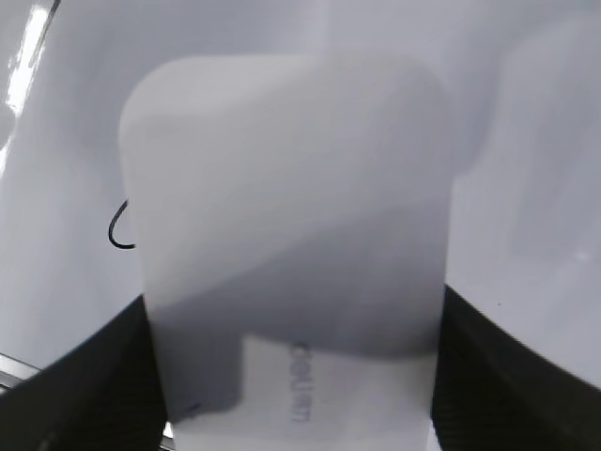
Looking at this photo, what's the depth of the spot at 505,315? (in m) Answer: 0.251 metres, roughly.
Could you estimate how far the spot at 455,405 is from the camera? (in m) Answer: The depth is 0.092 metres.
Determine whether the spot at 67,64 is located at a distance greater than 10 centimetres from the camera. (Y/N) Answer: Y
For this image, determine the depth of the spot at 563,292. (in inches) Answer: It's roughly 9.7 inches from the lens.
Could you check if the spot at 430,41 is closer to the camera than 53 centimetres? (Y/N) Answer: Y
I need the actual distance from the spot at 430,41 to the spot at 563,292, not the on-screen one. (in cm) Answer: That's roughly 14.8 centimetres.
